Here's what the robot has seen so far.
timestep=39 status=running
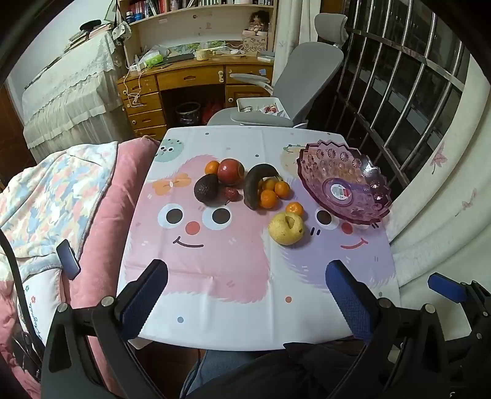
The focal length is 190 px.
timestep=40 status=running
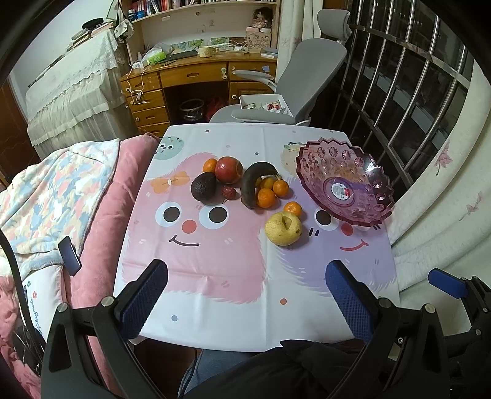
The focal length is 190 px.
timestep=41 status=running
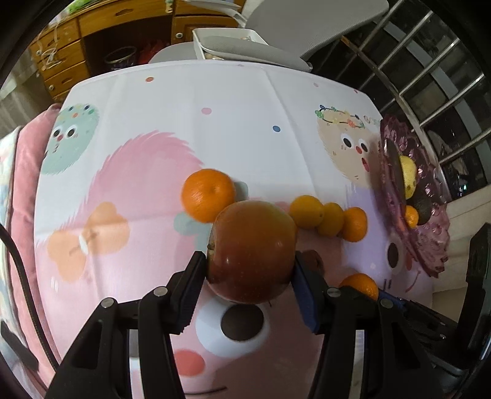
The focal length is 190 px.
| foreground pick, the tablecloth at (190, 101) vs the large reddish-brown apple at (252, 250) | large reddish-brown apple |
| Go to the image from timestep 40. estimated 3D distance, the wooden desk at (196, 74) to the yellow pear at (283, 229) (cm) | 124.6 |
